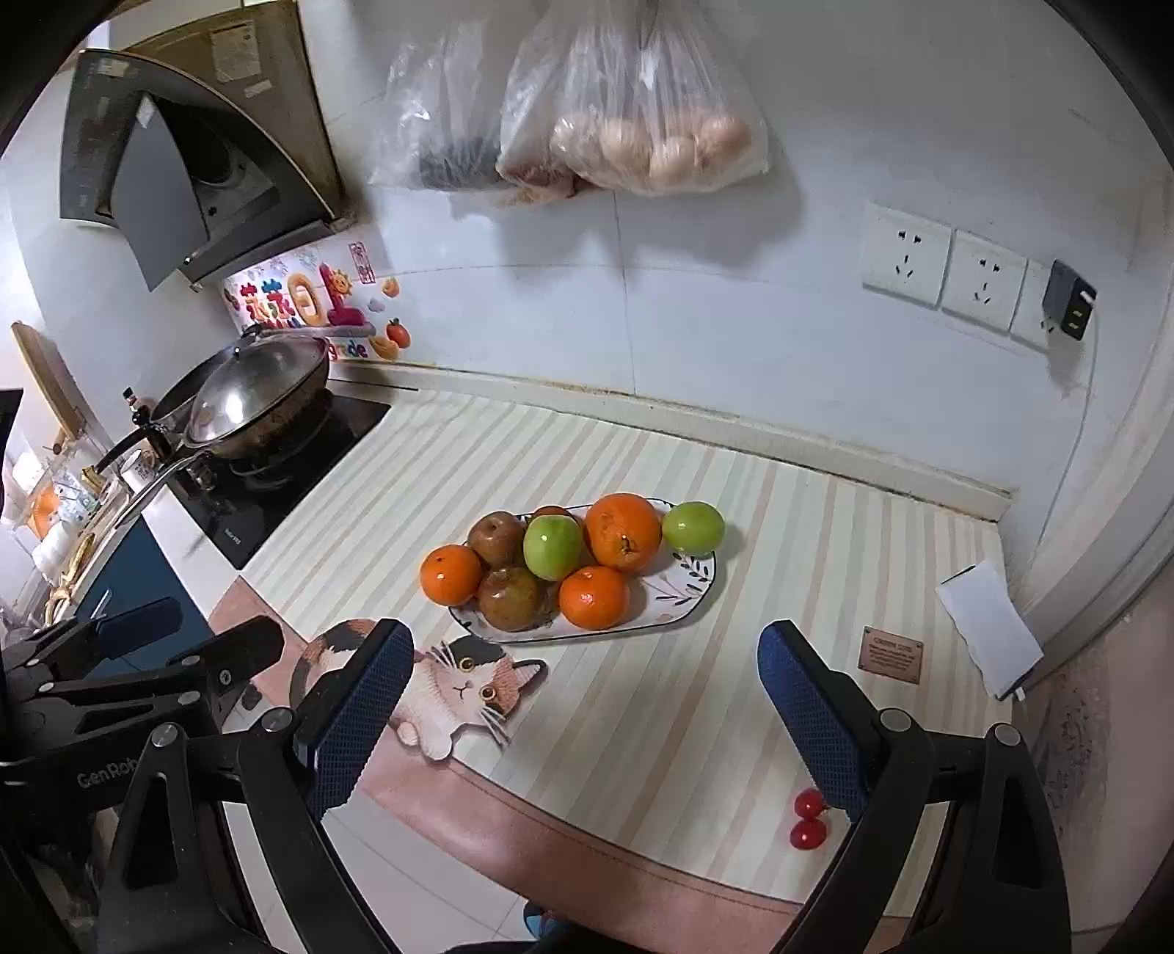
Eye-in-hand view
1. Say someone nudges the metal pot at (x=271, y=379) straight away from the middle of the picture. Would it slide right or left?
left
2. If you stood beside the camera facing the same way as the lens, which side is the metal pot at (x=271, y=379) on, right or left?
left
